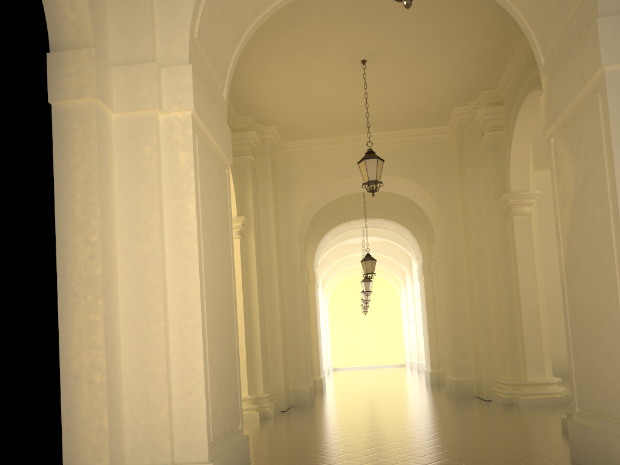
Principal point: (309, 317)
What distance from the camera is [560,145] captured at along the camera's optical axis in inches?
218

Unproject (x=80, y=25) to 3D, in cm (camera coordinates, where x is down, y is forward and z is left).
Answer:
(-249, 452, 196)

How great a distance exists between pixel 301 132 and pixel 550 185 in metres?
9.15

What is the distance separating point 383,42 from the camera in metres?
9.20

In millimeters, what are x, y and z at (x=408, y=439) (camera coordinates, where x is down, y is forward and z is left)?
(1732, 7479, -1388)

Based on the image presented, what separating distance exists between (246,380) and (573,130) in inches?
305

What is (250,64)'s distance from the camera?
9.64m

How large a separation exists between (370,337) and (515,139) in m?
29.5

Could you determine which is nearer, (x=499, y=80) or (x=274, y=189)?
(x=499, y=80)

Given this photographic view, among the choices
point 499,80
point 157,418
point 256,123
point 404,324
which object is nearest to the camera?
point 157,418

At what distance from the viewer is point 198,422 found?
465 cm

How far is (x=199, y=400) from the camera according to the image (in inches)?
183

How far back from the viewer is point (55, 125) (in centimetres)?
451

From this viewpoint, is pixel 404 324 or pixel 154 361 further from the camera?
pixel 404 324

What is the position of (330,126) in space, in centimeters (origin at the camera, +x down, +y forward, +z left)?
(-451, 1252, -49)

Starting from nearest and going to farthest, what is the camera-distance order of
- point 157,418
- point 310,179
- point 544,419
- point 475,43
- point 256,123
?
1. point 157,418
2. point 544,419
3. point 475,43
4. point 256,123
5. point 310,179

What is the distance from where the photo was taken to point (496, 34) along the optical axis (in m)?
9.17

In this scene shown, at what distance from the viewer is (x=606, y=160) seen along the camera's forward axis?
4.60 metres

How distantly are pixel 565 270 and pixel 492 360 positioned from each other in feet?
21.0

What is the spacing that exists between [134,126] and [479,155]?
30.3 feet

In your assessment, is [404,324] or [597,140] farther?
[404,324]

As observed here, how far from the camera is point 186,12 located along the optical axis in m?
4.89

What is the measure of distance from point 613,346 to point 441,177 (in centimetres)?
917
